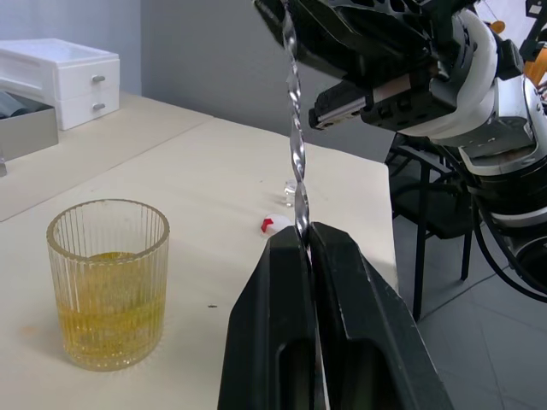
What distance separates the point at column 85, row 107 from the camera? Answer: 565mm.
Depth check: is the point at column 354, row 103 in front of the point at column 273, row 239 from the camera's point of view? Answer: Nope.
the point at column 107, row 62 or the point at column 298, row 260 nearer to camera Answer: The point at column 298, row 260.
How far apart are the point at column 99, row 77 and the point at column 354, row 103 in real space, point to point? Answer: 531mm.
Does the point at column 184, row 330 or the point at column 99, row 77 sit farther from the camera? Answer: The point at column 99, row 77.
